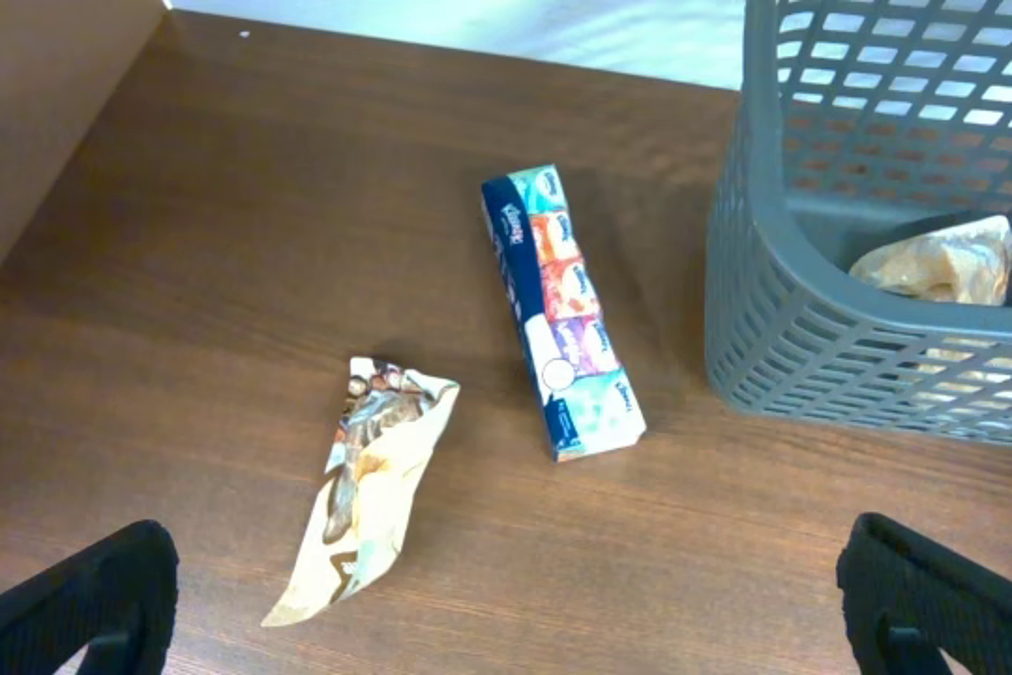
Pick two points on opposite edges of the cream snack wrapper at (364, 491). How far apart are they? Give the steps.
Actual size ≈ 18.1 cm
Edges: (326, 607), (406, 371)
Size in the image = √((406 - 326)² + (607 - 371)²) = 249 px
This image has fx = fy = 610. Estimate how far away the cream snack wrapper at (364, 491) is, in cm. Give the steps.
Distance from the camera = focal length · actual size / size in the image = 610 · 18.1 / 249 = 44.3 cm
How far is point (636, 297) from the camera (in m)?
0.583
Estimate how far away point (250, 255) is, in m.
0.598
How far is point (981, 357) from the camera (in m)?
0.312
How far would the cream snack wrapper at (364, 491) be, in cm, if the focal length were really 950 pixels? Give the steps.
Distance from the camera = focal length · actual size / size in the image = 950 · 18.1 / 249 = 69.1 cm
